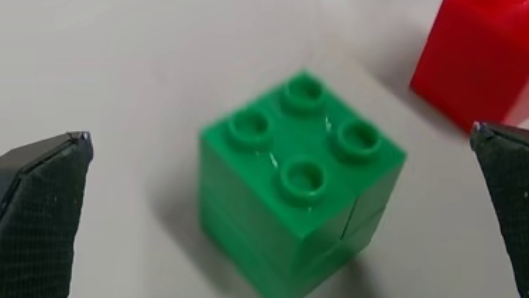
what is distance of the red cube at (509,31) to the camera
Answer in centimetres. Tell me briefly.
The red cube at (509,31) sits 14.2 centimetres from the camera.
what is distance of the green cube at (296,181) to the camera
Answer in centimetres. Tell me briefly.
The green cube at (296,181) sits 11.0 centimetres from the camera.
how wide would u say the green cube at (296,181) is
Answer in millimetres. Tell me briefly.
The green cube at (296,181) is roughly 43 millimetres across.
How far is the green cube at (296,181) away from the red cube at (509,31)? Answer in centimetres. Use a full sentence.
In the real scene, the green cube at (296,181) and the red cube at (509,31) are separated by 7.5 centimetres, point to point.
